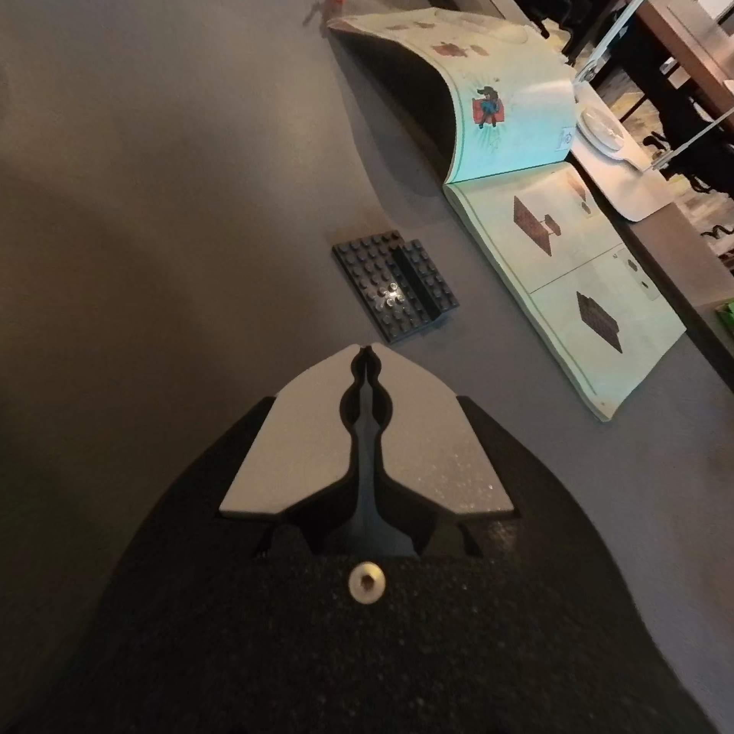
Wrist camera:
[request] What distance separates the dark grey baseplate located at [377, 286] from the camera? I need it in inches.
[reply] That's 6.9 inches.
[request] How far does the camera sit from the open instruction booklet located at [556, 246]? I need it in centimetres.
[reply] 25.4 centimetres or so.
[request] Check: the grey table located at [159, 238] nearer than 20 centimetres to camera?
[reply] yes
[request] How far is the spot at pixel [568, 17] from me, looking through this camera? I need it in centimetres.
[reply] I'd say 129.3 centimetres.
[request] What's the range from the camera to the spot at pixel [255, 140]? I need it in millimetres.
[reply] I'd say 184 millimetres.
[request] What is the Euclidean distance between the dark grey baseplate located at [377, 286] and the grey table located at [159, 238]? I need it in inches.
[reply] It comes to 4.3 inches.
